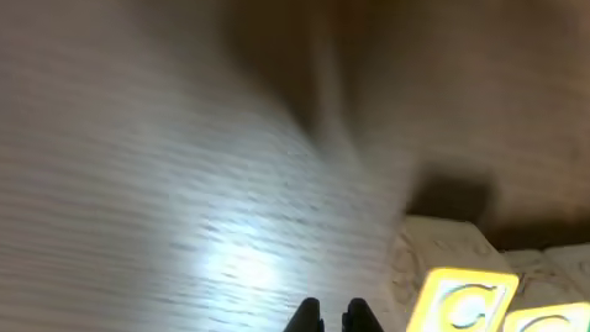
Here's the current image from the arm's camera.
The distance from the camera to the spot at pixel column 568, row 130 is 0.13 m.
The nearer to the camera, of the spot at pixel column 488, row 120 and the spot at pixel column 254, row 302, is the spot at pixel column 488, row 120.
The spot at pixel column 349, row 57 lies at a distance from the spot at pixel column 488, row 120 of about 0.05 m.
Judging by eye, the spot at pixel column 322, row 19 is 0.11 m from the camera.
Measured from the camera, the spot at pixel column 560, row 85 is 0.12 m away.
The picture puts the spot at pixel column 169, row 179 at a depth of 0.13 m.
